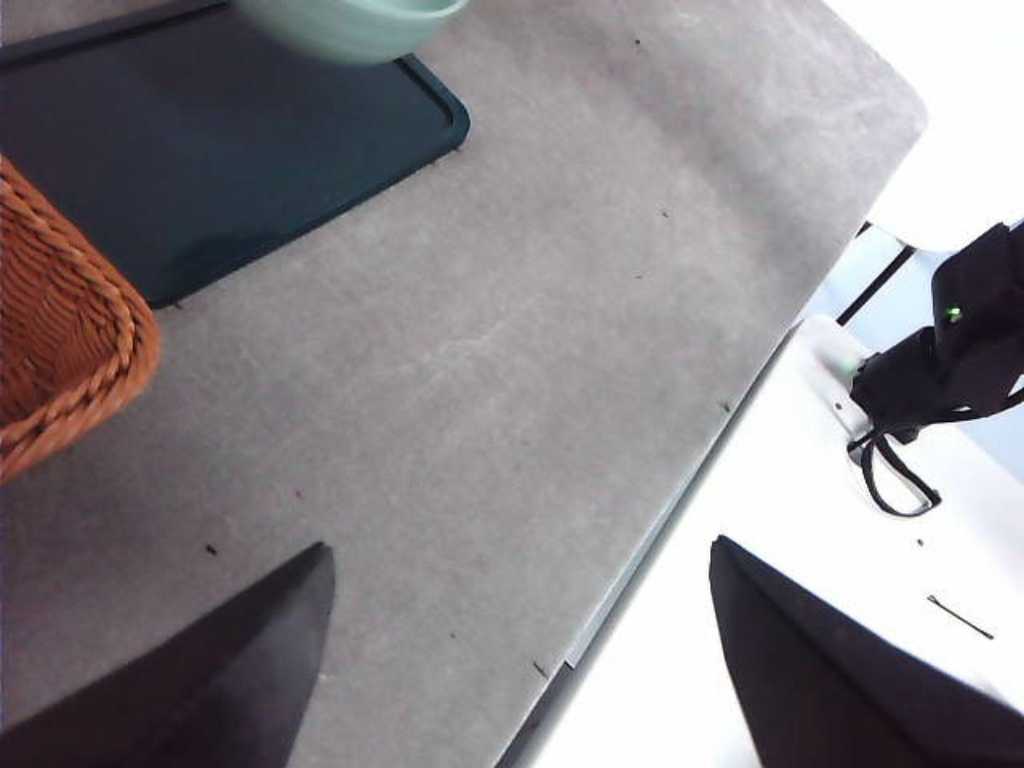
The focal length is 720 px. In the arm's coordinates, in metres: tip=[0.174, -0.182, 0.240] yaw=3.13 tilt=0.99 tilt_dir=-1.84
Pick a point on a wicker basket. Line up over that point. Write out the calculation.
Wicker basket: pixel (80, 336)
Going straight down, the gripper lands at: (335, 740)
Error right in the image ≈ -0.126 m
Error up in the image ≈ 0.134 m
Image right, in the arm's axes = (cos(yaw), sin(yaw)) = (cos(3.13), sin(3.13)) = (-1.000, 0.012)
Image up, in the arm's axes = (-sin(yaw), cos(yaw)) = (-0.012, -1.000)
Move = error right · image right + error up · image up = -0.126 · (-1.000, 0.012) + 0.134 · (-0.012, -1.000) = (0.124, -0.136) m
Goal = tip + move = (0.174, -0.182) + (0.124, -0.136) = (0.298, -0.318) m
Length of the move = √(0.124² + (-0.136)²) = 0.184 m
Lined up already (within 0.02 m)? 0.184 ≥ 0.02, so no
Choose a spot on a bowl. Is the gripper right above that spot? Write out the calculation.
Bowl: pixel (360, 32)
Going straight down, the gripper lands at: (335, 740)
Error right in the image ≈ -0.044 m (as if seen from straight overhead; perspective puts the point's pixel right of the landing spot)
Error up in the image ≈ 0.263 m
Image right, in the arm's axes = (cos(yaw), sin(yaw)) = (cos(3.13), sin(3.13)) = (-1.000, 0.012)
Image up, in the arm's axes = (-sin(yaw), cos(yaw)) = (-0.012, -1.000)
Move = error right · image right + error up · image up = -0.044 · (-1.000, 0.012) + 0.263 · (-0.012, -1.000) = (0.041, -0.264) m
Goal = tip + move = (0.174, -0.182) + (0.041, -0.264) = (0.215, -0.446) m
Length of the move = √(0.041² + (-0.264)²) = 0.267 m
Lined up (within 0.02 m)? 0.267 ≥ 0.02, so no
